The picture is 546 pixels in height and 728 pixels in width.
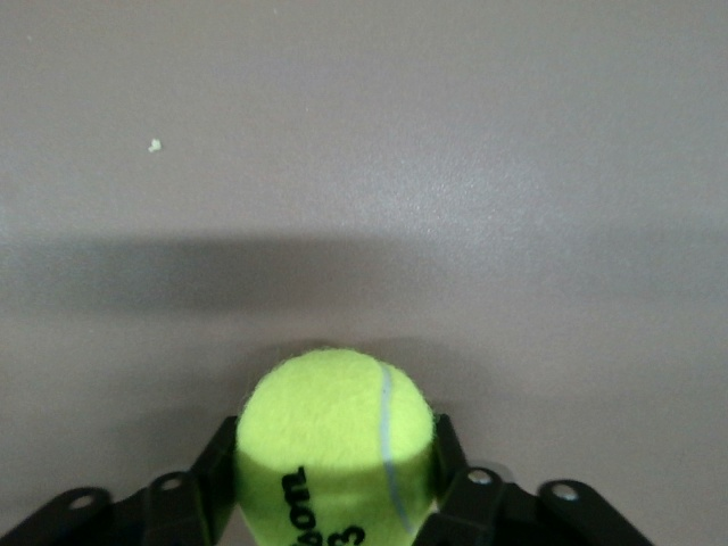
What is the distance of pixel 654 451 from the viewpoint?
175mm

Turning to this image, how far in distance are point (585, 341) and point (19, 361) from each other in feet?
0.719

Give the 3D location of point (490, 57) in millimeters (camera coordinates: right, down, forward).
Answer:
(46, -80, 162)

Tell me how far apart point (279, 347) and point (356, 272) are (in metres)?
0.042

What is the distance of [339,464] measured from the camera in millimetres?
120

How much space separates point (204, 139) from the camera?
16.2 cm

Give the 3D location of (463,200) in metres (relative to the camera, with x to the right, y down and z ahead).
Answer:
(0.036, -0.028, 0.166)

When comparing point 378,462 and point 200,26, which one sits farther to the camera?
point 200,26

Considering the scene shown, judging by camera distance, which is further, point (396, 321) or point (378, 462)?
point (396, 321)

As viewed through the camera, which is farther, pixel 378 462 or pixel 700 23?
pixel 700 23

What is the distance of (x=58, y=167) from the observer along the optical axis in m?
0.162

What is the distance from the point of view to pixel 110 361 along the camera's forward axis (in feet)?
0.553

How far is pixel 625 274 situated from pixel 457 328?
0.068m

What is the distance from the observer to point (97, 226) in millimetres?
164

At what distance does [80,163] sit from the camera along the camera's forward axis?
16.2 cm

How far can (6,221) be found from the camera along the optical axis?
16.3 centimetres

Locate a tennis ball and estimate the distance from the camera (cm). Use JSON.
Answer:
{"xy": [332, 443], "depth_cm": 12.2}

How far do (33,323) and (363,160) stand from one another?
0.461ft
